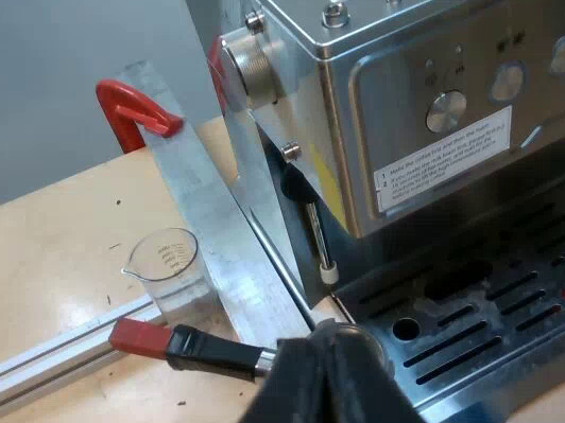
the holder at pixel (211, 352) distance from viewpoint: 45 cm
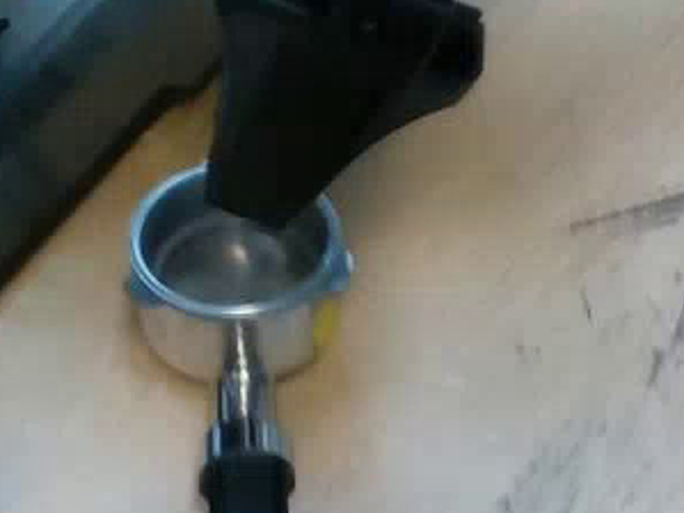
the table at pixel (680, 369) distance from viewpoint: 41 cm
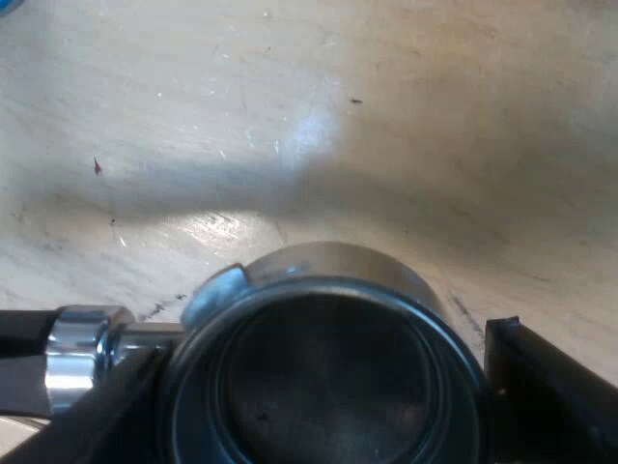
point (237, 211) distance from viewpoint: 23 cm
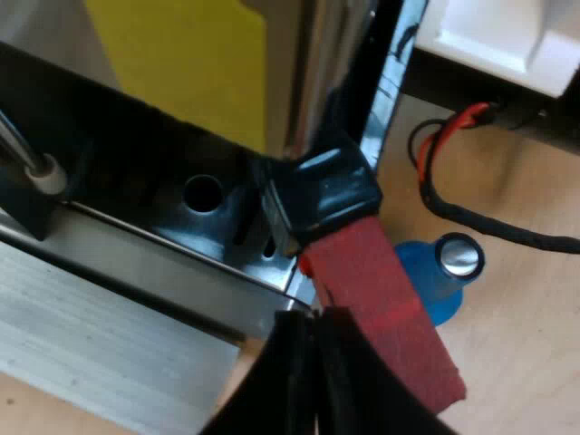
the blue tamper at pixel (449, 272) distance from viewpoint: 25 cm
